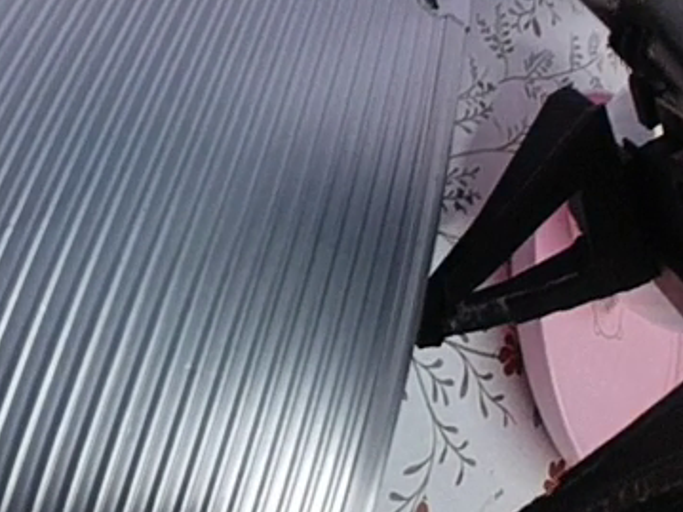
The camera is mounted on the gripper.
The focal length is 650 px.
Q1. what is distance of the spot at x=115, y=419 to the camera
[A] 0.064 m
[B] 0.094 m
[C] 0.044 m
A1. [B] 0.094 m

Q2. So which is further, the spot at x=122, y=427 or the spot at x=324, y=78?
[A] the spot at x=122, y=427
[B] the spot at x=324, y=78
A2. [B] the spot at x=324, y=78

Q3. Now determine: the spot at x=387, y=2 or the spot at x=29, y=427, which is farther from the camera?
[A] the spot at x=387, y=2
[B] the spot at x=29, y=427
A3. [A] the spot at x=387, y=2

